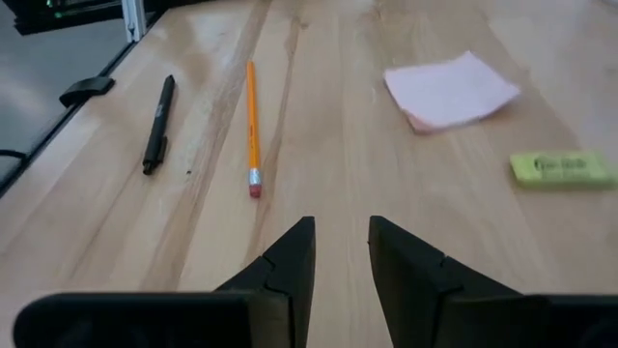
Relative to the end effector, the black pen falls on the left.
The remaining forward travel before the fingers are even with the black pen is 0.17 m.
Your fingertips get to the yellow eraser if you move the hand 0.13 m right, 0.00 m up and 0.07 m forward.
